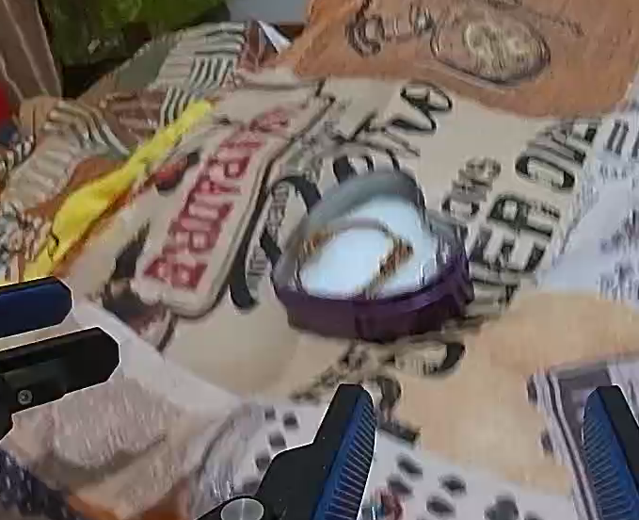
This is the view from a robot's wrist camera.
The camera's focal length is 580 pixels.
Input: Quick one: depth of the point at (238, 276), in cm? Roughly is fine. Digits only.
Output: 36
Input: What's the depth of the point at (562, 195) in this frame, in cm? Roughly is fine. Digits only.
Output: 34
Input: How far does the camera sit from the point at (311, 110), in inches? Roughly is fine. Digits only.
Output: 20
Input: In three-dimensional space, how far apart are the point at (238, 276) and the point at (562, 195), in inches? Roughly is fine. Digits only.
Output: 8
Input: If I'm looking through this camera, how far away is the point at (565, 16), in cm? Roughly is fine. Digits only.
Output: 61
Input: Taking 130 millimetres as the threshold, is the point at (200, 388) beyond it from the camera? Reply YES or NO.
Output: YES
